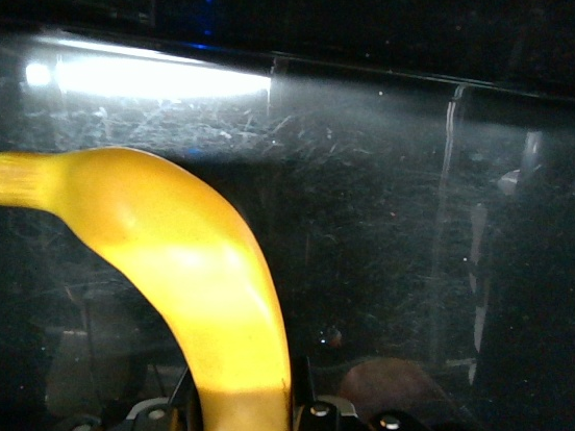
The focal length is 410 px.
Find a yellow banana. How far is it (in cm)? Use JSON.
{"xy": [148, 216], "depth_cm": 11.5}
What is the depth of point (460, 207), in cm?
17.1
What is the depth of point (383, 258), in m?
0.170
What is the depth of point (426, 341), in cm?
18.3
